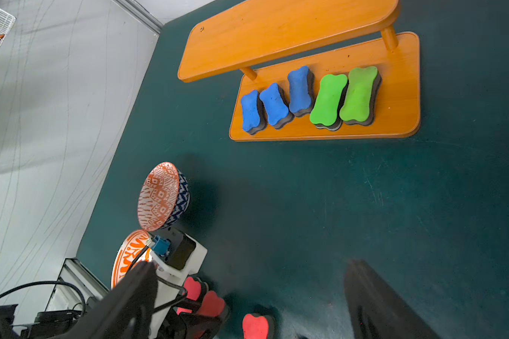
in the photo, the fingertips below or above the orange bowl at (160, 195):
below
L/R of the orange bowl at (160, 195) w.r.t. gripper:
left
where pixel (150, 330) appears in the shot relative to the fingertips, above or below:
below
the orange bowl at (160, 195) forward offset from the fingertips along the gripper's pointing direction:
12.3 in
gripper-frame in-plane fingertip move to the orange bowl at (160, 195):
6.2 in left and 8.5 in down
